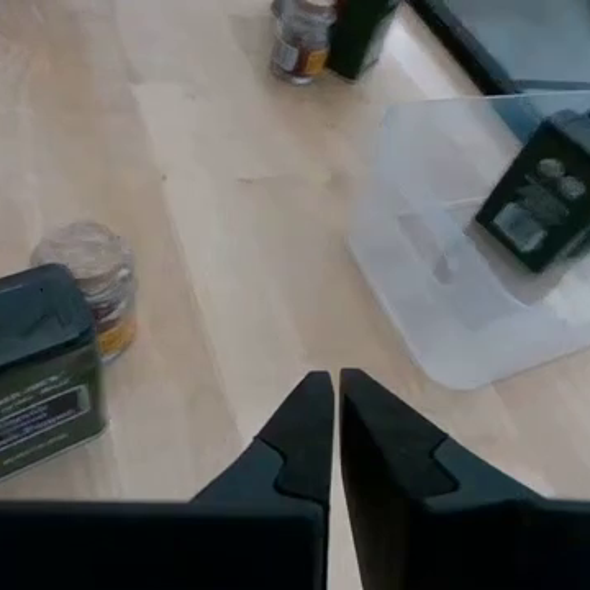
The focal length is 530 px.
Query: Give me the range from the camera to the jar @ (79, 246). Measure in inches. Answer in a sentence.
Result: I'd estimate 8.1 inches.
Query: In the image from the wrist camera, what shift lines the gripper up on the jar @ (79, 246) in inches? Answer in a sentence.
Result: The move is 3.5 inches to the left and 0.1 inches up.
